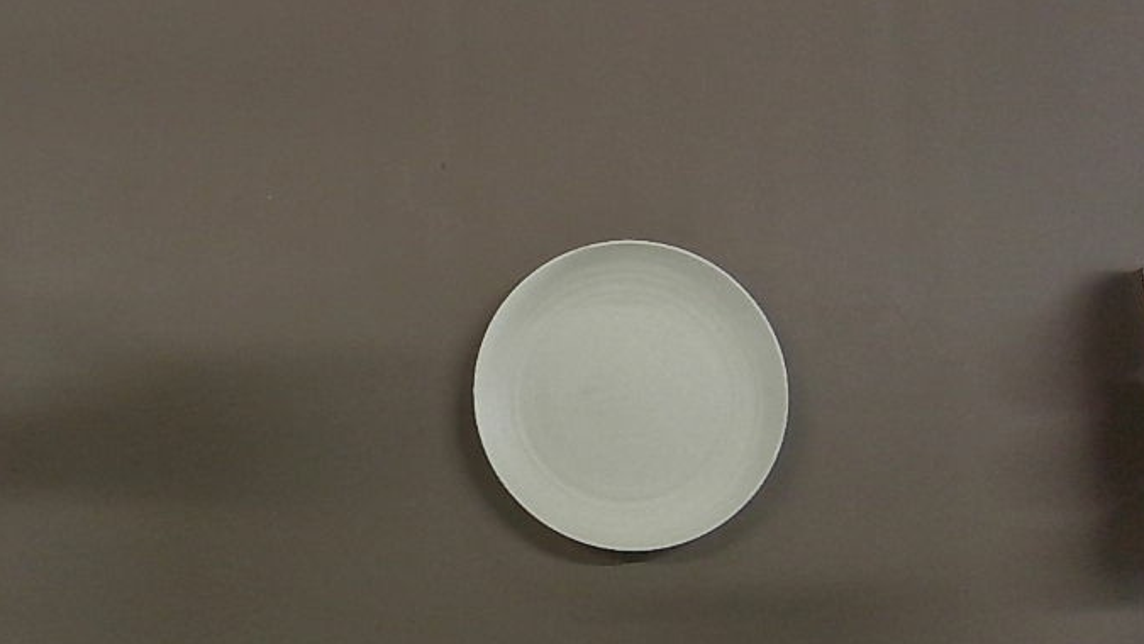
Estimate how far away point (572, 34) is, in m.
0.889
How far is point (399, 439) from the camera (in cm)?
85.4
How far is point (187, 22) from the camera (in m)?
0.892
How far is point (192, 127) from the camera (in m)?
0.885
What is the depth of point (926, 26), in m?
0.889
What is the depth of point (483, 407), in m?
0.843
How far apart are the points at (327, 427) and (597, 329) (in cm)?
21.2
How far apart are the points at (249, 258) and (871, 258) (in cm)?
46.9
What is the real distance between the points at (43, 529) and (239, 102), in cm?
35.2
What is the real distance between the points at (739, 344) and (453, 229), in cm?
22.9
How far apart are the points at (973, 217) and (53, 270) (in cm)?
69.5
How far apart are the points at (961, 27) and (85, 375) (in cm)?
71.6
